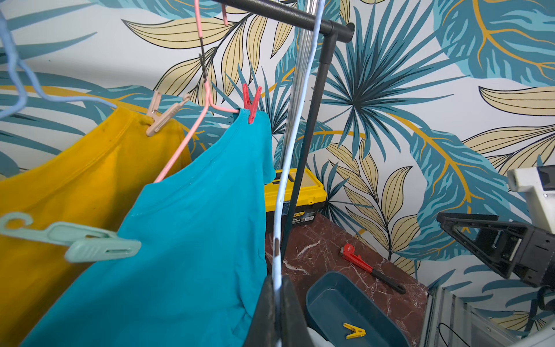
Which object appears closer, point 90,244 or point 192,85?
point 90,244

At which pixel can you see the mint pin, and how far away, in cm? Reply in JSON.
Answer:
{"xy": [99, 243], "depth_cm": 13.0}

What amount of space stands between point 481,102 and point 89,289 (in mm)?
763

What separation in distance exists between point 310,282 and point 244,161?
0.475 m

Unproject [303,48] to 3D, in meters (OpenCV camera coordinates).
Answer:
(0.102, -0.444, 0.738)

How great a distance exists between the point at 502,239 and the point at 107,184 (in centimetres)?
46.4

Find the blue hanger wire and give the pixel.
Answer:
[280, 210]

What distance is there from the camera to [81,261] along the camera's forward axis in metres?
0.121

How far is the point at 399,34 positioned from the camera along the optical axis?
54.9 cm

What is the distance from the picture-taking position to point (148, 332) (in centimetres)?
20.7

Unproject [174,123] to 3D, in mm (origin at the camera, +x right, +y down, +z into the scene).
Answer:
(-172, -79, 327)

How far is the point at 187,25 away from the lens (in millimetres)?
465

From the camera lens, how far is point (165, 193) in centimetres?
17.8

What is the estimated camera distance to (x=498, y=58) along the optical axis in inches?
17.37

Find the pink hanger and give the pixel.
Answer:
[187,140]

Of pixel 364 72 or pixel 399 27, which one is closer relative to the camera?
pixel 399 27

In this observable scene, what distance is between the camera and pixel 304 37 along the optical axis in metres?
0.718

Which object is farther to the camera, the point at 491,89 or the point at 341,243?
the point at 341,243

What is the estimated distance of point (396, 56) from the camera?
1.862 feet

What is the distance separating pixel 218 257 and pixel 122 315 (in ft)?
0.518
